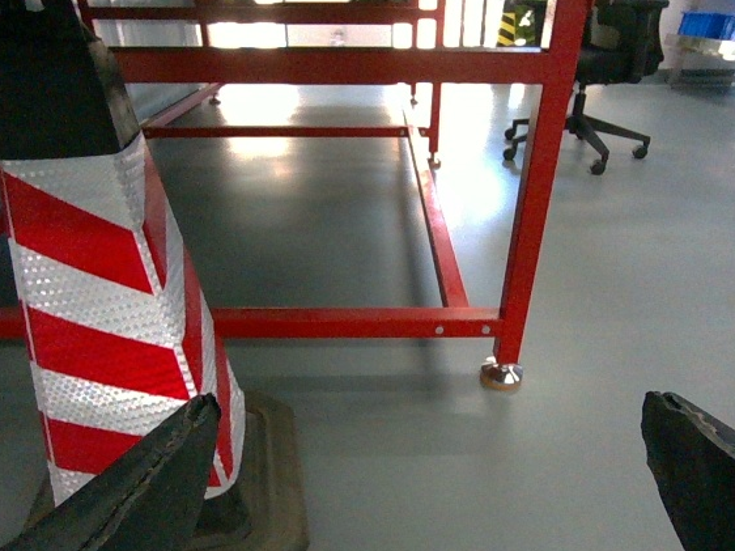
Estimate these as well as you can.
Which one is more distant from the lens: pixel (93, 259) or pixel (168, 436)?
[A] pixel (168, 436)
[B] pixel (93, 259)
B
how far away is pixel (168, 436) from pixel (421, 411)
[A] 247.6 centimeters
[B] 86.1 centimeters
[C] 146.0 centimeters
B
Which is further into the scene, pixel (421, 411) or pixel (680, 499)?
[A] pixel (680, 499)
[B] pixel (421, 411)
B
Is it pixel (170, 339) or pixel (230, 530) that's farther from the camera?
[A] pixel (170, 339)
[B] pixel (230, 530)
B
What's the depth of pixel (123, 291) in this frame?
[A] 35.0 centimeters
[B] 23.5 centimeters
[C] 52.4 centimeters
C
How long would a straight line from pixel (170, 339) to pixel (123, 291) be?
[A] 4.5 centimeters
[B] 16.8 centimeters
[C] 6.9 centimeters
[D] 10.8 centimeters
C
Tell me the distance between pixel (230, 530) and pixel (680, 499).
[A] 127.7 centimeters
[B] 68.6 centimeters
B
